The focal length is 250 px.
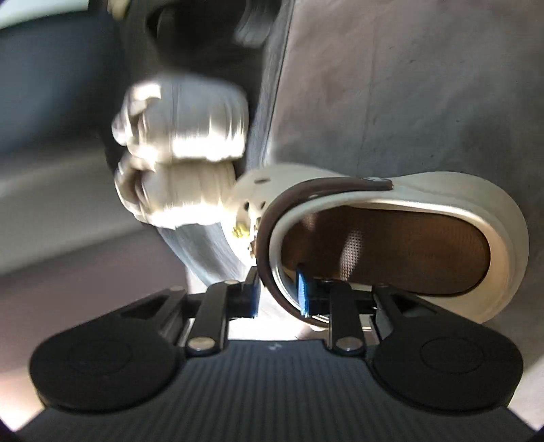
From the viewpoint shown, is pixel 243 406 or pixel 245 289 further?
pixel 245 289

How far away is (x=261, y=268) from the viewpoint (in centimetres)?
12.9

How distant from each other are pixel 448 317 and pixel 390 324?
20 millimetres

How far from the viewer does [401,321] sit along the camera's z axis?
0.066m

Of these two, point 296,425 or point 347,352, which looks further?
point 347,352

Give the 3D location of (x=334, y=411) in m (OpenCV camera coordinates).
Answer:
(0.011, 0.036, 0.039)

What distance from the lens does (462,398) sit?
0.034 metres

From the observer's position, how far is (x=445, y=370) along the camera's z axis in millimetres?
43

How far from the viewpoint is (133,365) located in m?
0.046

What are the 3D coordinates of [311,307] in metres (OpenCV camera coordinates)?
(0.014, 0.034, 0.101)

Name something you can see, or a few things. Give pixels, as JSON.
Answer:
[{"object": "cream clog", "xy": [390, 238]}, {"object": "black shoe", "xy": [203, 30]}, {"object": "dark mat", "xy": [368, 102]}, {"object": "grey floor", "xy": [408, 85]}]

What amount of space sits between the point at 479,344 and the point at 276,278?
0.100m

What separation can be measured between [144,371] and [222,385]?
0.019 meters

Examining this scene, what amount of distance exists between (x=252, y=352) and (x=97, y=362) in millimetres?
41

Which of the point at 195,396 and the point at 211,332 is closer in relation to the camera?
the point at 195,396

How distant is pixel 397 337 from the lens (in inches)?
2.29

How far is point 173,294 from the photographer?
0.290 feet

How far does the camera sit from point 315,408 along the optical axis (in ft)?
0.130
